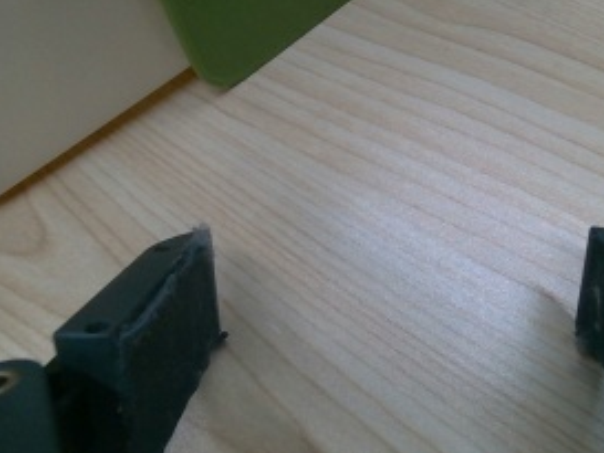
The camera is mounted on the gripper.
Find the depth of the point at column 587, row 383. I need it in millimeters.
Depth: 94 mm.

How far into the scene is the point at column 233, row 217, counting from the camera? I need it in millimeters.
119 mm, roughly.

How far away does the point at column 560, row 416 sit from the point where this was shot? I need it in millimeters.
The camera is 92 mm from the point at column 560, row 416.

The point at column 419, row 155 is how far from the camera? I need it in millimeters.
123 mm, roughly.

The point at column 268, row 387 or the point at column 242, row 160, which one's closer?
The point at column 268, row 387 is nearer.

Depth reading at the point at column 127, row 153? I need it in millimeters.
Somewhere near 131 mm.

